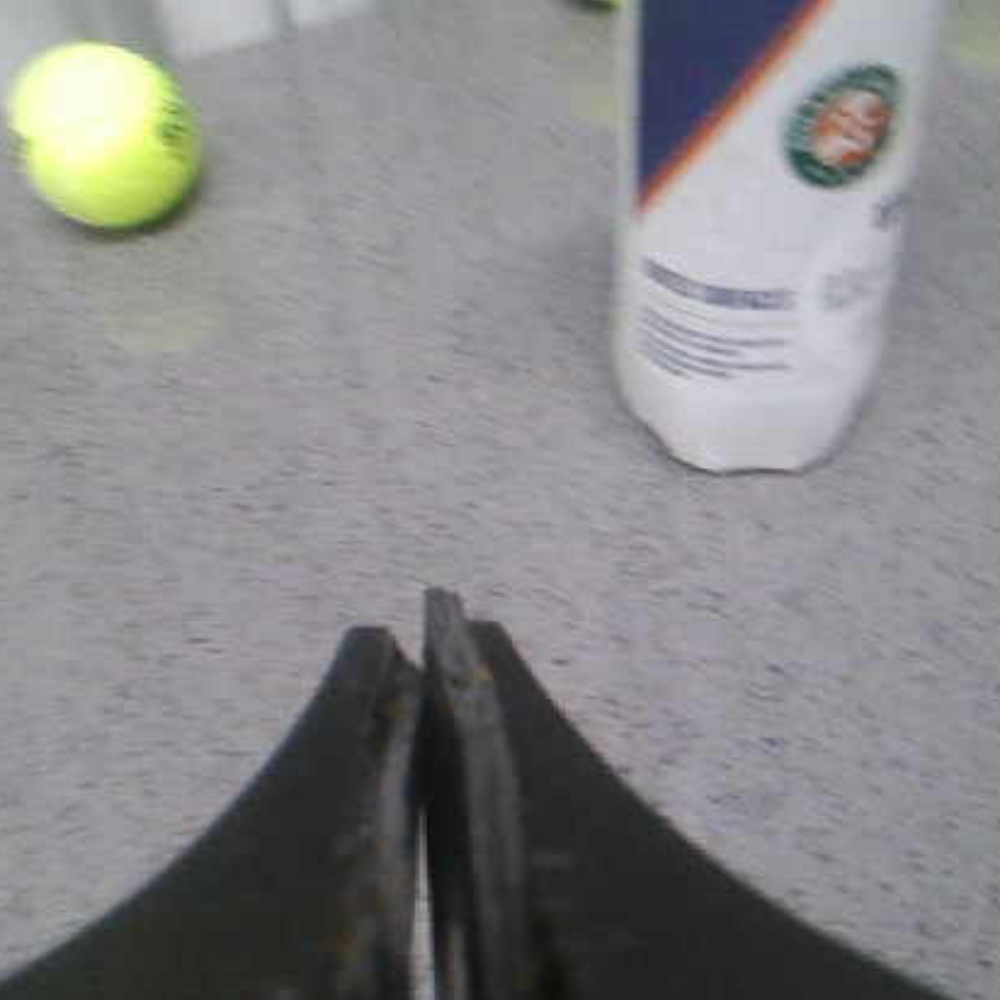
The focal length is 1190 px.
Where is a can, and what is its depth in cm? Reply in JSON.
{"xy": [780, 47], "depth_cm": 25.1}
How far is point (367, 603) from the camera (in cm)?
32.9
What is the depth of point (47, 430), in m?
0.400
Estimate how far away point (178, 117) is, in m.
0.457
